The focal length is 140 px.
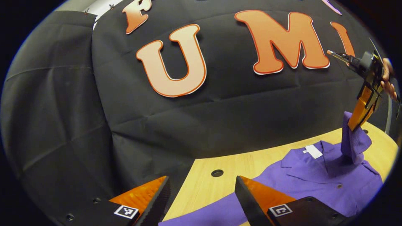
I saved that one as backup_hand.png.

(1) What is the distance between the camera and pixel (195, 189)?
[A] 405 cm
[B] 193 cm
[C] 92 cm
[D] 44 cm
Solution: D
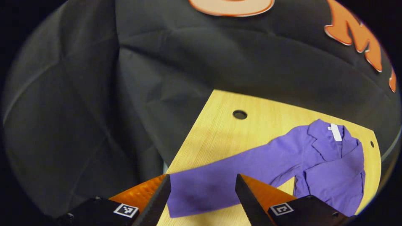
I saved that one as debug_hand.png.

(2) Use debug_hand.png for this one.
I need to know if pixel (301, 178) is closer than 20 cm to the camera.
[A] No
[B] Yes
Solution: A
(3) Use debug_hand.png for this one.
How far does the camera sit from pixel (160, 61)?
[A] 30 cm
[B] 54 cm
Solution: B
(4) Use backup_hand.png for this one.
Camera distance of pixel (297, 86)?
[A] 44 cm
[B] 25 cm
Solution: A
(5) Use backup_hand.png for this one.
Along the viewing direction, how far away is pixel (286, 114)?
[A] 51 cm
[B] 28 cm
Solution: A
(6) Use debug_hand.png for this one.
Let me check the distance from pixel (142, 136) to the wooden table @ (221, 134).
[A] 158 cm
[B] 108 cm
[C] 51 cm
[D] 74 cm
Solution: C
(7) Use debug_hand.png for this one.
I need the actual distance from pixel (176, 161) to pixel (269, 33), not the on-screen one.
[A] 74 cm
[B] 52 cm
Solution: B
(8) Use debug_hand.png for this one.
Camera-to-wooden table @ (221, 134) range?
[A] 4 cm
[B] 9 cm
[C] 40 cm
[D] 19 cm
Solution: C
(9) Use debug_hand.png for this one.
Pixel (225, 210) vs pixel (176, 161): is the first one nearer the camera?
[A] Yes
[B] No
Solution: A
